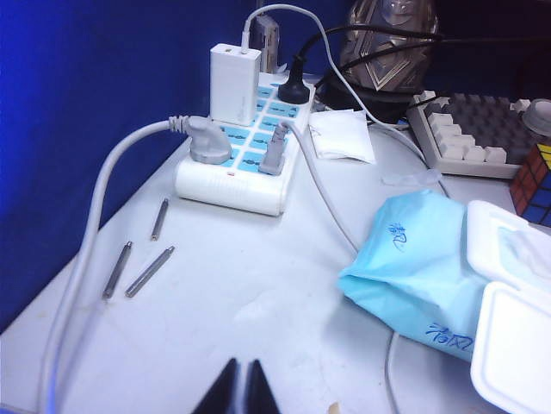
<question>I need to line up with the little pale wet wipe at (x=527, y=245). How far sideways?</question>
<answer>right by 0.169 metres</answer>
<question>How much further along its pointing direction must the tool tip go to reach the level of the little pale wet wipe at (x=527, y=245)?</question>
<answer>about 0.153 metres</answer>
<question>From the tips of the fingers, how far forward along the approach axis is the packet at (x=413, y=276)?</question>
<answer>about 0.120 metres</answer>
<question>Please check if the fingers are aligned to the power strip at (x=244, y=159) within 0.03 metres. Reply YES or NO.</question>
<answer>NO</answer>
<question>What's the camera depth reading for the power strip at (x=244, y=159)?</question>
<answer>about 0.351 metres</answer>
<question>Which way should I jog the tool to line it up with the packet at (x=413, y=276), left or right?</question>
<answer>right</answer>
